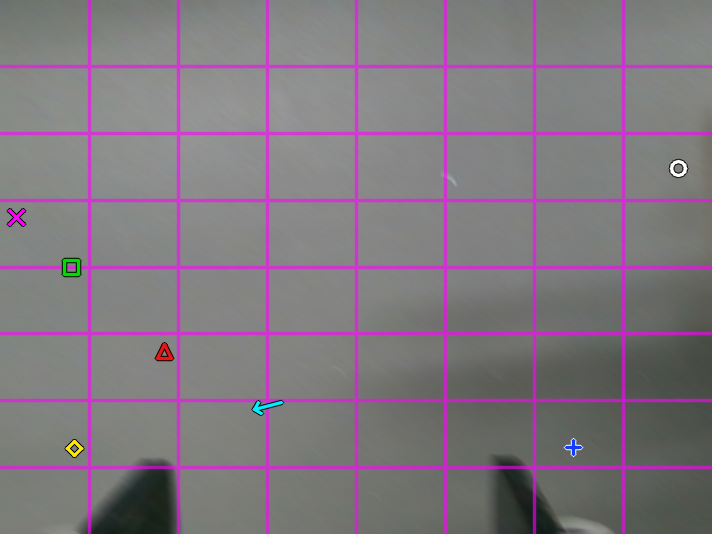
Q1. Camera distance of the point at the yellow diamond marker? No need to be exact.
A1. 58 centimeters.

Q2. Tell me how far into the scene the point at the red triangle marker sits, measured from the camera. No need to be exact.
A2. 56 centimeters.

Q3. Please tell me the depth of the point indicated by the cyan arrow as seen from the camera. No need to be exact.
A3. 56 centimeters.

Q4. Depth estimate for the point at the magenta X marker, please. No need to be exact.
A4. 54 centimeters.

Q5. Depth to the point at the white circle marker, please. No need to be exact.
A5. 50 centimeters.

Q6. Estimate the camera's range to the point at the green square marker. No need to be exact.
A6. 55 centimeters.

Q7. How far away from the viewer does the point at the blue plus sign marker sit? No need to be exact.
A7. 55 centimeters.

